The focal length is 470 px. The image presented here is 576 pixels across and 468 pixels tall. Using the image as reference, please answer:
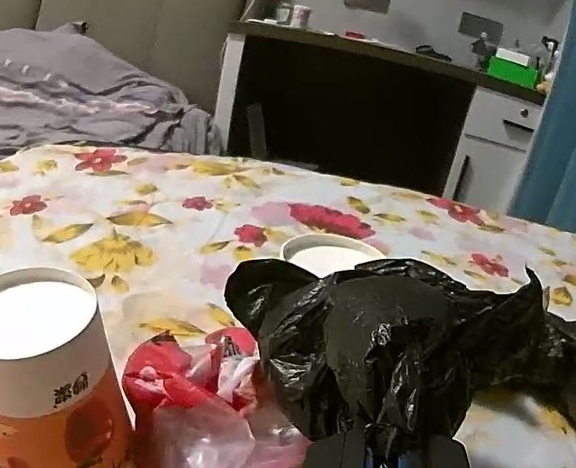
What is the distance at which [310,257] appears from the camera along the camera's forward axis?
210mm

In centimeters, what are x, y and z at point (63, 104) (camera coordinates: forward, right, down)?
(121.2, -66.1, -38.1)

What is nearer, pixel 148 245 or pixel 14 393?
pixel 14 393

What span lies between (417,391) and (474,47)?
1827 millimetres

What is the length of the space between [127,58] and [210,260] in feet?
4.638

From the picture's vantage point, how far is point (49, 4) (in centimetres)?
152.4

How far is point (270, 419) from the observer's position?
0.164 m

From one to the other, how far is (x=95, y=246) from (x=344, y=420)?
283 millimetres

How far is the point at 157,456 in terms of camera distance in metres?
0.157

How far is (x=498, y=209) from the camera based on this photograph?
4.316 feet

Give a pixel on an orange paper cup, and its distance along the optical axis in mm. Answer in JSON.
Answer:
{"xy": [45, 396], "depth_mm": 123}

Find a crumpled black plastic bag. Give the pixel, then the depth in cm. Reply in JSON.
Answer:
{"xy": [391, 349], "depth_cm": 9.6}

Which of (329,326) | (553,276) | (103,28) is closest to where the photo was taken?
(329,326)

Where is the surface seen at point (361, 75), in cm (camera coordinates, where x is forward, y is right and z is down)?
(141.0, 21.2, -50.2)

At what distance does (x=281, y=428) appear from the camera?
16.2cm

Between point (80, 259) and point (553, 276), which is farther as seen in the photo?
point (553, 276)

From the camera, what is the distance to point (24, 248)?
31.7 cm

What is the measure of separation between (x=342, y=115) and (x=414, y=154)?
0.277 meters

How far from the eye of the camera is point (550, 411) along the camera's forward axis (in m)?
0.230
